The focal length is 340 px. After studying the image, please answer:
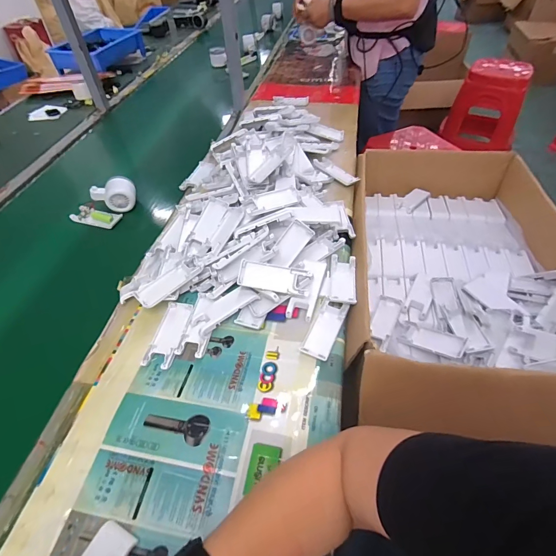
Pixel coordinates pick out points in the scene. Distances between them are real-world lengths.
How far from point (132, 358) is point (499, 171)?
840mm

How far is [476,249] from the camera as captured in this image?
68.1cm

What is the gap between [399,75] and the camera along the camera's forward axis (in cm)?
114.8

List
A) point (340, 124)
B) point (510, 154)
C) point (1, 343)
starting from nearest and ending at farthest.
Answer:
point (1, 343) < point (510, 154) < point (340, 124)

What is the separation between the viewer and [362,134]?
1345mm

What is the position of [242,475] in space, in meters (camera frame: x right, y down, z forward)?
(-0.039, 0.217, 0.376)

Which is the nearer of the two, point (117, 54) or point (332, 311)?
point (332, 311)

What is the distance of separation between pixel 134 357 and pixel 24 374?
221 millimetres

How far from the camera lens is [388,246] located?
691mm

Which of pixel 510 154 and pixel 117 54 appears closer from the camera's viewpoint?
pixel 510 154

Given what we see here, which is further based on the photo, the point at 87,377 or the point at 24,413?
the point at 24,413

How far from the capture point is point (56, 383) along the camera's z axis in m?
0.579

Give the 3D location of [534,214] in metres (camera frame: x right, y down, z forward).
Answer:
(0.488, -0.121, 0.653)

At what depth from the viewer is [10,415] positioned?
0.515 m

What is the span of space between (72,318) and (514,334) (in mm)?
722

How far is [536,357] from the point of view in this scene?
45.7 centimetres

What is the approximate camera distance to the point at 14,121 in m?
0.988

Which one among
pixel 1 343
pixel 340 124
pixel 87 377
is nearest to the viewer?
pixel 87 377

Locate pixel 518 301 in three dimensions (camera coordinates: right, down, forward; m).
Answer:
(0.396, 0.038, 0.563)

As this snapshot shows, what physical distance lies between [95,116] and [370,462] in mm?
1159

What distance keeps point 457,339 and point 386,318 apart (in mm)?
108

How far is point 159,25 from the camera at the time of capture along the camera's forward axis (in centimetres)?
161.1

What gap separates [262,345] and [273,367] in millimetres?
38
